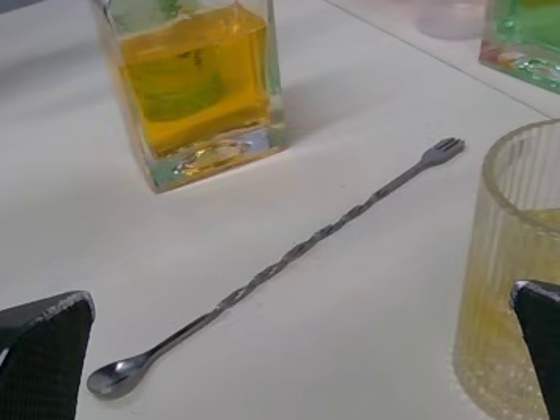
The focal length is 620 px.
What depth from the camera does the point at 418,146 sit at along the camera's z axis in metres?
0.383

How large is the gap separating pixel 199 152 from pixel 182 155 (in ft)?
0.034

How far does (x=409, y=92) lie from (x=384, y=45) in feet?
0.251

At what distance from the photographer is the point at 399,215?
33.2 centimetres

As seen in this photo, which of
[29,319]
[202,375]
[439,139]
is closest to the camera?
[29,319]

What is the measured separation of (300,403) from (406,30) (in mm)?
355

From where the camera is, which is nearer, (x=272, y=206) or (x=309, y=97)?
(x=272, y=206)

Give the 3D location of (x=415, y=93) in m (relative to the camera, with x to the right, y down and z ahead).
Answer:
(0.091, -0.078, 0.432)

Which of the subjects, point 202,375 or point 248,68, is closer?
point 202,375

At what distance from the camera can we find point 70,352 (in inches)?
3.39

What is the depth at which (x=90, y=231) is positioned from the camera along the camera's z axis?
34.0 centimetres

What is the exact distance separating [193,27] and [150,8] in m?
0.023

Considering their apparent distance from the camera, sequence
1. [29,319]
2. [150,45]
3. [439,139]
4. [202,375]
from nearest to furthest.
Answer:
[29,319] < [202,375] < [150,45] < [439,139]

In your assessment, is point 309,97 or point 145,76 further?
point 309,97

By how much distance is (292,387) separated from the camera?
9.81 inches

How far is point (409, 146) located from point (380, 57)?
121 millimetres

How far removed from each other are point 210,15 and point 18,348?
0.282 m

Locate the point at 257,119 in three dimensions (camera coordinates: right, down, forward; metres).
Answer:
(-0.013, -0.052, 0.366)

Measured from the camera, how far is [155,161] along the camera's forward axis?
1.158ft

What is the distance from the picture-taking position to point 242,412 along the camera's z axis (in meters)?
0.241

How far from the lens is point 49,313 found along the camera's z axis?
79 mm

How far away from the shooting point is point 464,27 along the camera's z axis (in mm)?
475

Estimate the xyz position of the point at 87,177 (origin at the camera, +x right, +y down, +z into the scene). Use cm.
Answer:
(-11.9, -2.0, 38.2)
